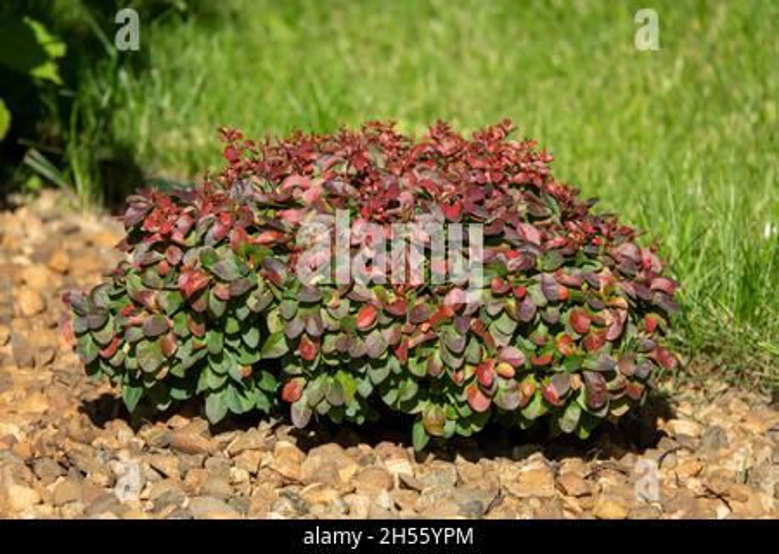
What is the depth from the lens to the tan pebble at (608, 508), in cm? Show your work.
Edge pixels: (592, 509), (628, 510)
Physical span across the view: about 8.5 cm
Span in the image = sqrt((628 - 592)^2 + (510 - 509)^2) = 36 px
Focal length: about 1280 px
Depth = focal length * physical span / span in the image = 1280 * 8.5 / 36 = 302.2 cm
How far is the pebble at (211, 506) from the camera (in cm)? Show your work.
Edge pixels: (188, 510), (236, 510)
Physical span across the view: about 11.3 cm
Span in the image = 236 - 188 = 48 px
Depth = focal length * physical span / span in the image = 1280 * 11.3 / 48 = 301.3 cm
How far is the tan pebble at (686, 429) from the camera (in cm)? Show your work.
Edge pixels: (665, 425), (701, 429)
Physical span across the view: about 9.9 cm
Span in the image = sqrt((701 - 665)^2 + (429 - 425)^2) = 36 px
Depth = focal length * physical span / span in the image = 1280 * 9.9 / 36 = 352.0 cm
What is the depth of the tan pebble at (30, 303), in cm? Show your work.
Edge pixels: (15, 302), (45, 302)
Physical span across the view: about 9.8 cm
Span in the image = 45 - 15 = 30 px
Depth = focal length * physical span / span in the image = 1280 * 9.8 / 30 = 418.1 cm
